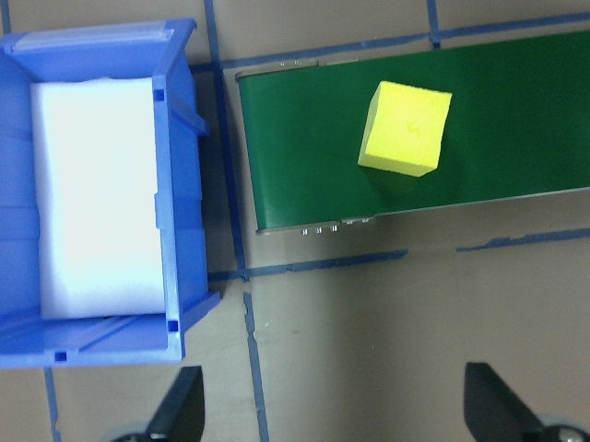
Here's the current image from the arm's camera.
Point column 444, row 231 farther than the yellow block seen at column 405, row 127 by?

0.109 m

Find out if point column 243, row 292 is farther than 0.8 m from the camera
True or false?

false

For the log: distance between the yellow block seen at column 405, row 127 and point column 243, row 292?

0.249 m

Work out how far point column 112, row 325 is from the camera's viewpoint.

0.423 m

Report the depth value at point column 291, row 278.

0.473 m

